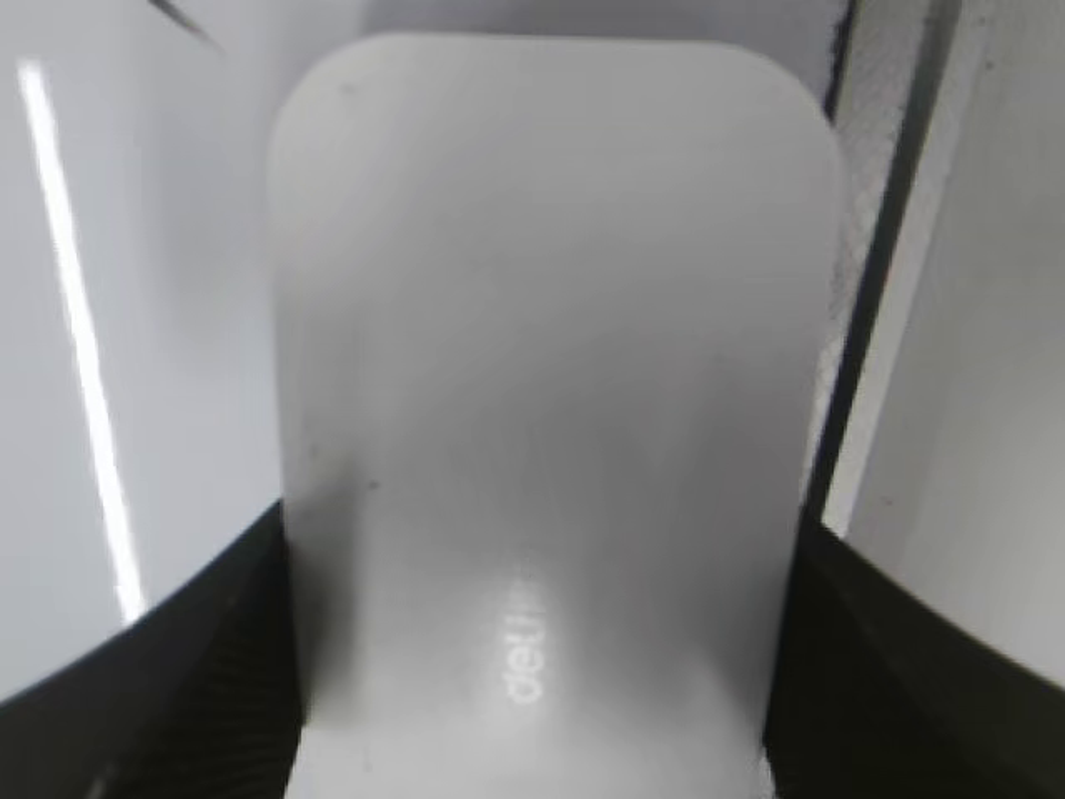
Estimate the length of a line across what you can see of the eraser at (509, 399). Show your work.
Physical size ~ 5.9 cm
Endpoints: (280, 399), (811, 399)
Size in the image = 811 - 280 = 531 px
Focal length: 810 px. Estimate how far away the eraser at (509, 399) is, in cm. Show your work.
Depth = focal length * physical size / size in the image = 810 * 5.9 / 531 = 9.0 cm
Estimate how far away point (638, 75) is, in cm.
8.2
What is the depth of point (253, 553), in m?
0.10
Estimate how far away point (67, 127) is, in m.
0.12
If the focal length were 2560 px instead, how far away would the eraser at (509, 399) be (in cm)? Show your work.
Depth = focal length * physical size / size in the image = 2560 * 5.9 / 531 = 28.4 cm
